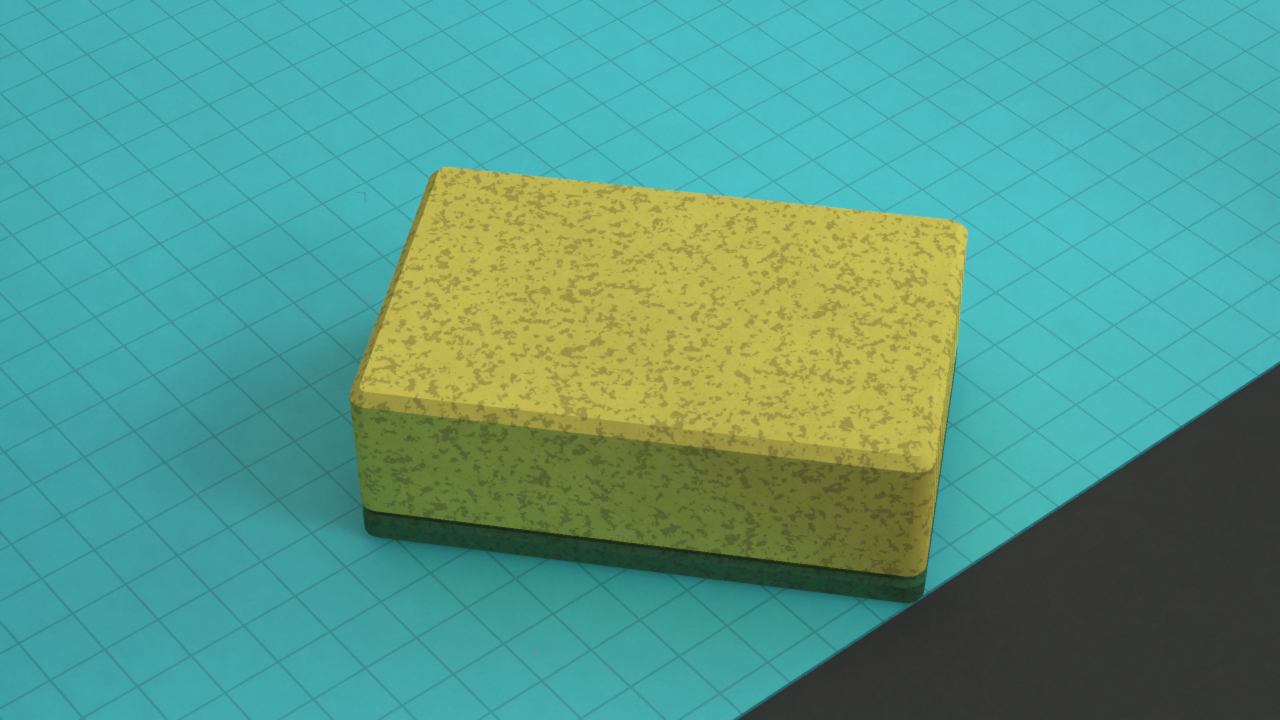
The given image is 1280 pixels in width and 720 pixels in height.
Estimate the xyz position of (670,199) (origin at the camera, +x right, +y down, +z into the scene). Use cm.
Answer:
(0.6, -3.0, 51.6)

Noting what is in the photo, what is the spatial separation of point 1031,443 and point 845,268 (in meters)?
0.05

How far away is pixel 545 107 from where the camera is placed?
0.60 m

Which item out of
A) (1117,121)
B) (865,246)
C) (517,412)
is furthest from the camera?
(1117,121)

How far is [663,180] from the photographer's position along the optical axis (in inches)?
22.73

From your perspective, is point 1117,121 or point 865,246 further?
point 1117,121

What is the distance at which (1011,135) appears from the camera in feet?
1.93

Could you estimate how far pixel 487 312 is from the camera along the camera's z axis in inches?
19.44

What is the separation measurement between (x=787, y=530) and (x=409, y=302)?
8.0 centimetres

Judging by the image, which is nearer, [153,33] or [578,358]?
[578,358]

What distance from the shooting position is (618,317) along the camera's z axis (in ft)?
1.61

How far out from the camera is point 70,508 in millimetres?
509

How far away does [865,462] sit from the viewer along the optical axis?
1.532ft

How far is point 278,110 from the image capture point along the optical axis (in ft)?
1.96

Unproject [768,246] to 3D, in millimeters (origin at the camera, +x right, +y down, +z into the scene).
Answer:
(24, -21, 506)

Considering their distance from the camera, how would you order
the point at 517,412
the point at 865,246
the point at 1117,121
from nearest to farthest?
the point at 517,412, the point at 865,246, the point at 1117,121

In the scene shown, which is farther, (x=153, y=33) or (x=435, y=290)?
(x=153, y=33)

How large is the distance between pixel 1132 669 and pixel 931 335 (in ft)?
0.22

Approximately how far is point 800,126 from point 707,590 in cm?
13.6

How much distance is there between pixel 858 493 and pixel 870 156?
13.0 cm

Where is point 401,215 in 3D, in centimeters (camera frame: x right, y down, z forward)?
(-5.0, -3.0, 57.0)

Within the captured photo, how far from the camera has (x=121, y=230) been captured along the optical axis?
568mm
